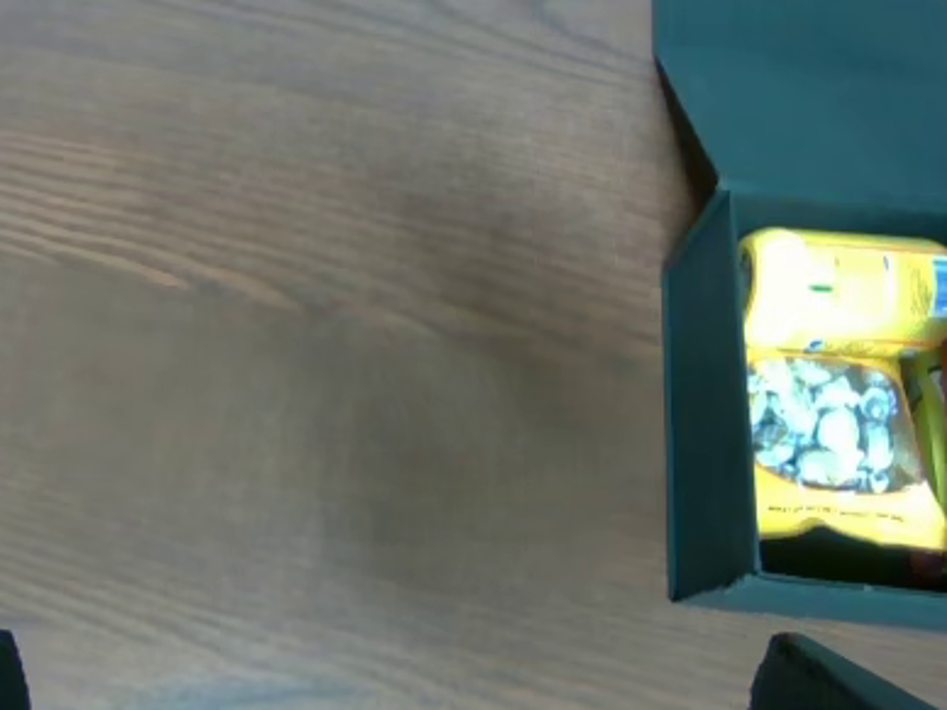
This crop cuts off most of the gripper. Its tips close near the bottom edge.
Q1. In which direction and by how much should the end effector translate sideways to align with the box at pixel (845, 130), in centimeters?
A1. 25 right

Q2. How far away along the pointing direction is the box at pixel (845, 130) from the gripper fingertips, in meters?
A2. 0.37

